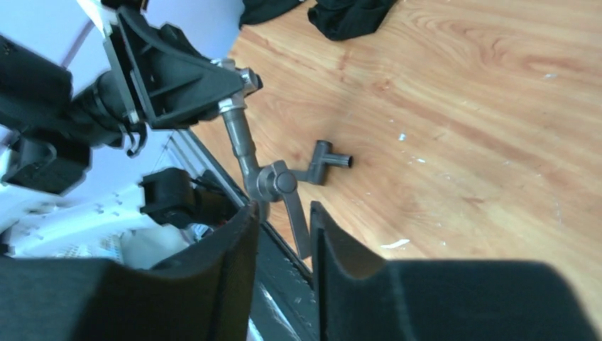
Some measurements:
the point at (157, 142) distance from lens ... 0.774 m
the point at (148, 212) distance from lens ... 0.452 m
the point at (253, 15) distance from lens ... 0.648 m
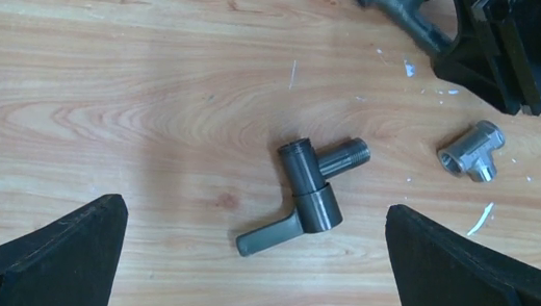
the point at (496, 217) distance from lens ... 0.374 m
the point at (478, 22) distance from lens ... 0.246 m
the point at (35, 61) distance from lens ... 0.297 m
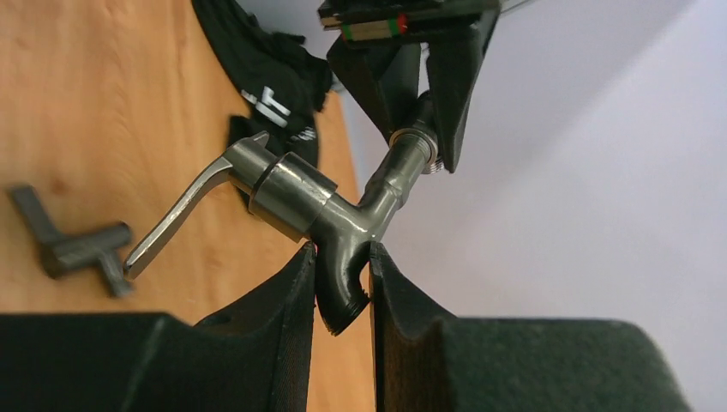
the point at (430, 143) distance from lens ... 0.185 m
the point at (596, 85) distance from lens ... 0.666 m
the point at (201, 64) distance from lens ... 0.509 m
